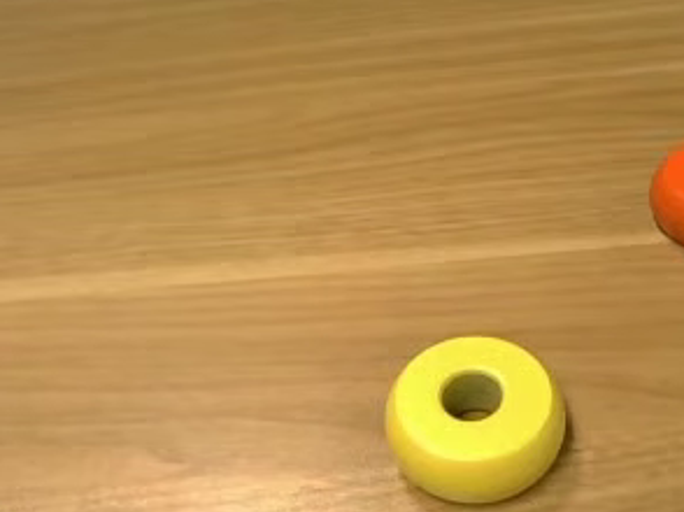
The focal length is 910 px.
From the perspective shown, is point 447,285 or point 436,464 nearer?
point 436,464

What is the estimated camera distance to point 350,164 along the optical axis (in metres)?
0.356

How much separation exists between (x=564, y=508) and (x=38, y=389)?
0.536 ft

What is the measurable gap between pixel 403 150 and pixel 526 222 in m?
0.065

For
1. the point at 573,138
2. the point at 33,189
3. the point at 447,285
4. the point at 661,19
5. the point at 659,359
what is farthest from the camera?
the point at 661,19

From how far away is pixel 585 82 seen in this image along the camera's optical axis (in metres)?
0.376

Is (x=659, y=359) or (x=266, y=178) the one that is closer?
(x=659, y=359)

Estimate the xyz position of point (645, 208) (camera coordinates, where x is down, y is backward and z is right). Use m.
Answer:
(-0.017, -0.313, 0.107)

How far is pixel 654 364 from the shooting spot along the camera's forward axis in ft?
0.859

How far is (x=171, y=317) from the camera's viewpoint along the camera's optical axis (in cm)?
30.7

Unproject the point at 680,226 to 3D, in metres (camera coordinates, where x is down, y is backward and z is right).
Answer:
(-0.010, -0.289, 0.111)

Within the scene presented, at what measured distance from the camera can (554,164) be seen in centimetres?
33.8

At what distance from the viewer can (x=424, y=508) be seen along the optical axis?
0.238 meters

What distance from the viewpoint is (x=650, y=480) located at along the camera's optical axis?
0.766 feet

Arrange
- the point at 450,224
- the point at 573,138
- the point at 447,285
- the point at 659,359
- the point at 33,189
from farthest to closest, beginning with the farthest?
1. the point at 33,189
2. the point at 573,138
3. the point at 450,224
4. the point at 447,285
5. the point at 659,359

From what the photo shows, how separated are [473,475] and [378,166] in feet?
0.511

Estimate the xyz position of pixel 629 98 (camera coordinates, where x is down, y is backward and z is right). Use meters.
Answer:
(-0.065, -0.363, 0.118)

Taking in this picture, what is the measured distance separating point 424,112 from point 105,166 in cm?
13.0

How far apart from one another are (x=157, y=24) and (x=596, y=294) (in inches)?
10.93

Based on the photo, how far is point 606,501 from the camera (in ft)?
0.758

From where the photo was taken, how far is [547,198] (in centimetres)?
32.4

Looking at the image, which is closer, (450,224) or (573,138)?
(450,224)

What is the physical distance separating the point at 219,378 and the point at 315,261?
56mm
